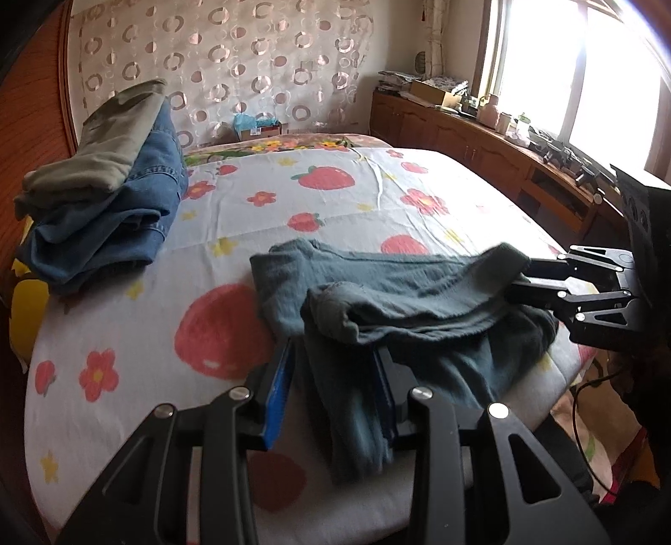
Q: What's the distance to the grey-green pants at (398, 302) from the camera position?
A: 14.1 cm
Q: What's the distance to the spot at pixel (351, 414) from the camera position?
A: 10.6 cm
Q: What's the distance to the spot at pixel (407, 71) from the camera position?
A: 179.7 cm
Q: What's the distance to the bed at (335, 200) from the camera position?
A: 29.6 cm
Q: What's the distance to the spot at pixel (324, 150) from the camera position?
A: 41.8 cm
Q: What's the distance to the spot at pixel (391, 406) from the camera position?
A: 7.3 cm
Q: Which is the far one, the spot at pixel (241, 327) or the spot at pixel (273, 465)?
A: the spot at pixel (241, 327)
